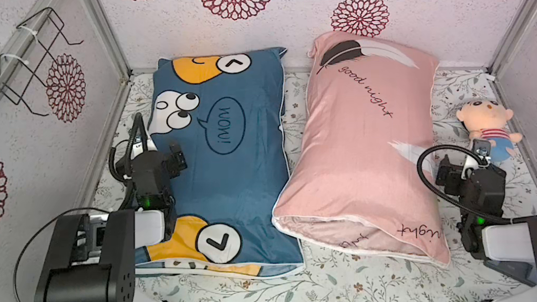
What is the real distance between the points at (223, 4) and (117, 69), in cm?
41.6
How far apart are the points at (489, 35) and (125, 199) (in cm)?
109.5
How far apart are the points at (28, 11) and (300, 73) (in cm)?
71.7
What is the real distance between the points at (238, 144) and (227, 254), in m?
0.257
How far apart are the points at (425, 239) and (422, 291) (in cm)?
11.1
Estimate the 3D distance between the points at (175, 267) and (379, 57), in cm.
73.3
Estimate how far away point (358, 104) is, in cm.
97.8
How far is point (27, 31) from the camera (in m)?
0.794
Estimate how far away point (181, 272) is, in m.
0.847
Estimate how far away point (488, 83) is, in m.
1.220
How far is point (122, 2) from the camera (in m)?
1.083
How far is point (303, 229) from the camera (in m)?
0.896
